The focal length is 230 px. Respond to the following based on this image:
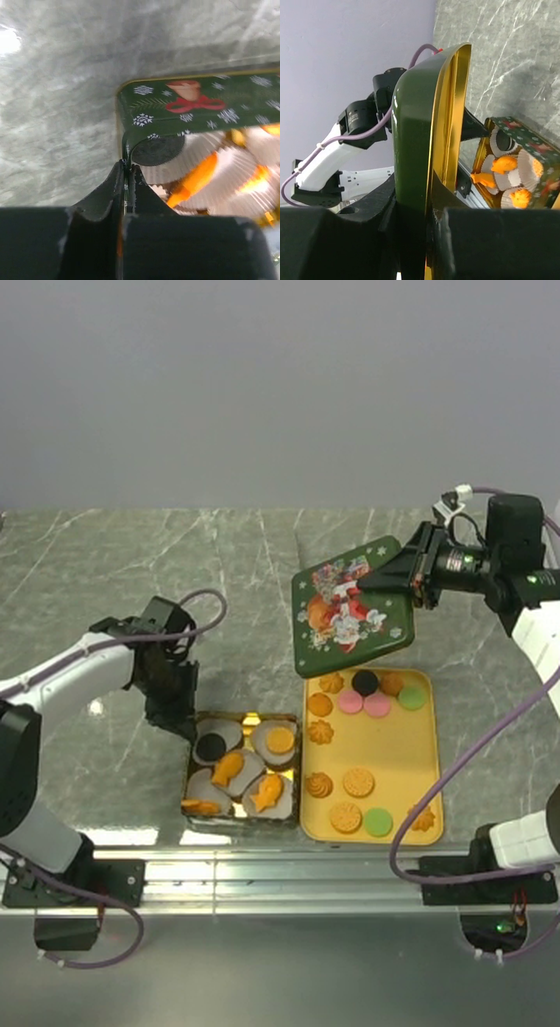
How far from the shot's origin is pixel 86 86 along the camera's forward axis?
0.145 m

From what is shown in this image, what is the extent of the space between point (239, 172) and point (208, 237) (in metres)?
0.196

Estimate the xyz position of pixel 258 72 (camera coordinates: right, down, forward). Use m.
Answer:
(0.088, -0.050, 0.170)

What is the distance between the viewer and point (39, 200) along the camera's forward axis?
0.207 meters

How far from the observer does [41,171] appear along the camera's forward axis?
184mm

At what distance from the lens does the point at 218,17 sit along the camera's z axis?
141 millimetres

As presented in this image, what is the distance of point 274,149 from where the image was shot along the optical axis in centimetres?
19.7

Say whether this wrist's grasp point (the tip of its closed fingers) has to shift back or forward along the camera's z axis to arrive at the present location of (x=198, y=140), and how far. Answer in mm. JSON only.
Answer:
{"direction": "forward", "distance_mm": 33}

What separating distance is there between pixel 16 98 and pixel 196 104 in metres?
0.108

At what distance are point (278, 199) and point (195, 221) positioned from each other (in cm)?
23.9

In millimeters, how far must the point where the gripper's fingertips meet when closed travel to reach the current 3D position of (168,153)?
44

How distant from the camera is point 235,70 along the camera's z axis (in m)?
0.173

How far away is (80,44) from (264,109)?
0.113 m

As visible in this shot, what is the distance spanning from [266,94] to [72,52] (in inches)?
4.85

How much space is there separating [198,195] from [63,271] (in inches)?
7.61

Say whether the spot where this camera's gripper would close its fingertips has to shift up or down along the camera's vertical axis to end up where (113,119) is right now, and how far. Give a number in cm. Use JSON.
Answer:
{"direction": "up", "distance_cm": 3.4}

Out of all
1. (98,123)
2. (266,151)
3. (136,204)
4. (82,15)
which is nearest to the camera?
(136,204)

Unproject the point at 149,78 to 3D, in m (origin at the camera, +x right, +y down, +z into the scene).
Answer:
(0.006, -0.042, 0.155)

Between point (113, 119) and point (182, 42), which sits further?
point (113, 119)

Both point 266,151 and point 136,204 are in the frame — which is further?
point 266,151

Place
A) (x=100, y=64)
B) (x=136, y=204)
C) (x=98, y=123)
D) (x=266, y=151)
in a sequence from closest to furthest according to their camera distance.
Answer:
(x=136, y=204) < (x=100, y=64) < (x=98, y=123) < (x=266, y=151)

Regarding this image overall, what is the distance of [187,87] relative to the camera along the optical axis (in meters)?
0.150

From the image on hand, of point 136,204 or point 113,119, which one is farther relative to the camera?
point 113,119

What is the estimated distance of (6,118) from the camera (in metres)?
0.143

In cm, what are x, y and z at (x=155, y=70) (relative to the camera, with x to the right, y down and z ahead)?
(1.1, -4.6, 15.3)

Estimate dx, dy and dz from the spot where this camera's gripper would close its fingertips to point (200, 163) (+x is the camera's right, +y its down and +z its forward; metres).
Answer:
(0.056, 0.001, 0.040)

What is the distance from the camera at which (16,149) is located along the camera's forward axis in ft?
0.530
